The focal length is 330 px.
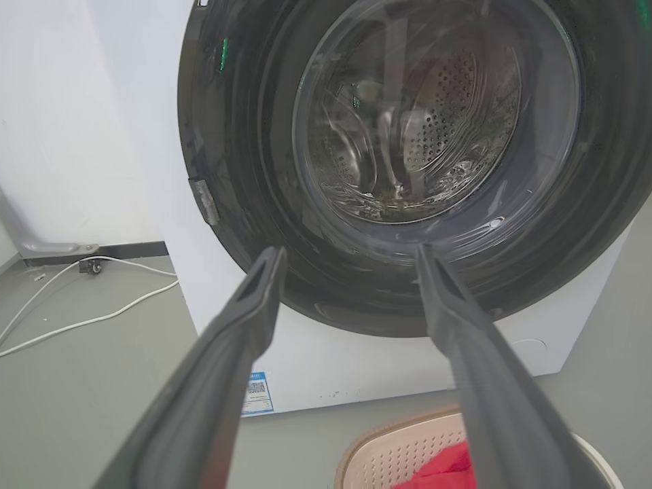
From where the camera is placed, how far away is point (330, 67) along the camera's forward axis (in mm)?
321

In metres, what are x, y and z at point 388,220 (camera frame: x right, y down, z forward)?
(0.084, -0.032, 0.437)

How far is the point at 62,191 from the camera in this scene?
1.011 m

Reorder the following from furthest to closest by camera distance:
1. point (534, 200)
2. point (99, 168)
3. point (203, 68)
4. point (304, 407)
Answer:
point (99, 168), point (304, 407), point (534, 200), point (203, 68)

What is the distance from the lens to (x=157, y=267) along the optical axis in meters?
1.085

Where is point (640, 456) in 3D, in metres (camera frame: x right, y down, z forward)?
(0.511, 0.349, 0.480)

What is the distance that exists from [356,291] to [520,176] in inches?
9.77

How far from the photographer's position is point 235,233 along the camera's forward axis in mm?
357

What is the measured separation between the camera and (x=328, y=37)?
0.961 ft

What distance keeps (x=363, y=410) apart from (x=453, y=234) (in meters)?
0.381

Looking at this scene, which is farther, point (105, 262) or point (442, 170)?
point (105, 262)

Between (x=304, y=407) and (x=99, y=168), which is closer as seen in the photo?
(x=304, y=407)

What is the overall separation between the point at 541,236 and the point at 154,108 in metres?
0.447

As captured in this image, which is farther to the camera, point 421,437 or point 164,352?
point 164,352

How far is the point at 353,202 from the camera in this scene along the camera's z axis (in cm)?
42.0

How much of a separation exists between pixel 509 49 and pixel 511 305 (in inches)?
12.18

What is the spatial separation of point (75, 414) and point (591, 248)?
0.922 metres

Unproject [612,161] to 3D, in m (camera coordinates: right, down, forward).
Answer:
(0.317, -0.092, 0.331)

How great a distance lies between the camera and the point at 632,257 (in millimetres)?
885

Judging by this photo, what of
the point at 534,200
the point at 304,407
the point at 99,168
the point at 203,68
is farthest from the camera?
the point at 99,168

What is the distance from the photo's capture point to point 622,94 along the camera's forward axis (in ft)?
0.970

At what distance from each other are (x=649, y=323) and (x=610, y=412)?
304 mm

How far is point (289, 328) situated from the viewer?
482 millimetres
